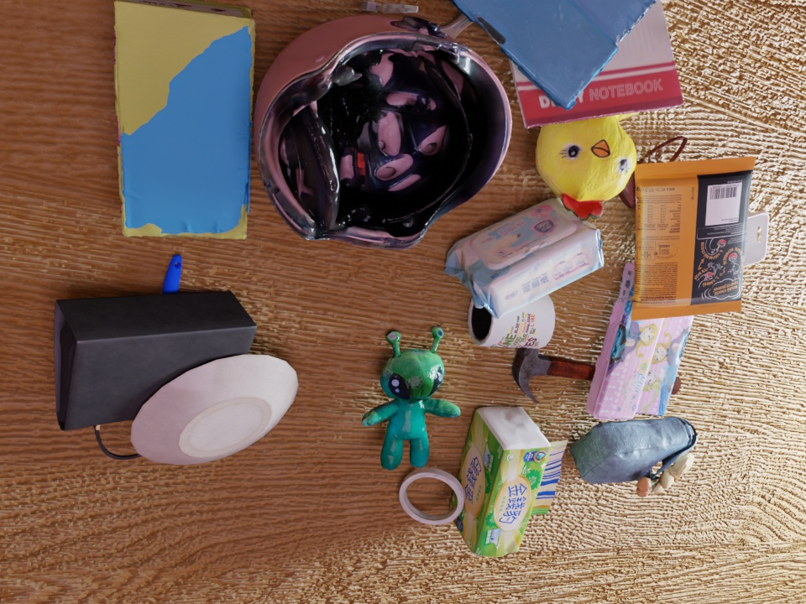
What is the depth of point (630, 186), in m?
1.01
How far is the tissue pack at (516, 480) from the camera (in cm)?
111.2
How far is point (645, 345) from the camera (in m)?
1.11
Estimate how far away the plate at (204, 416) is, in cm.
87.8
